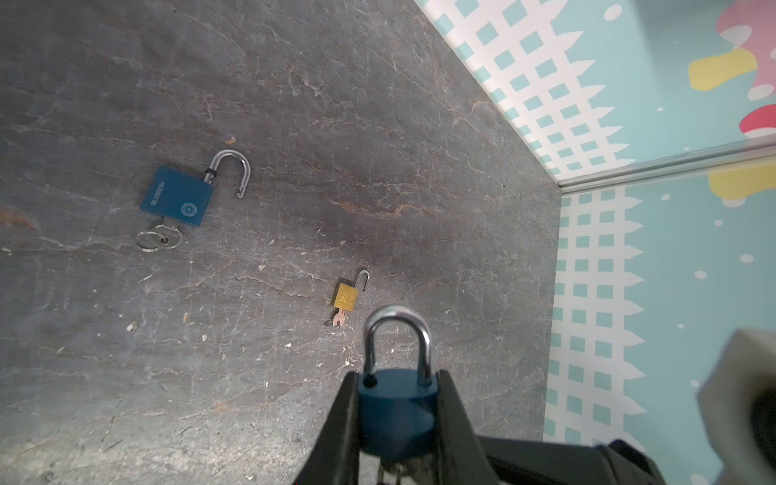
[request] Tell me how wide the small blue padlock at [397, 393] is.
[reply] 25 mm
[request] how far away is the small blue padlock at [397, 393] from the silver steel shackle at [381, 314]
[reply] 22 mm
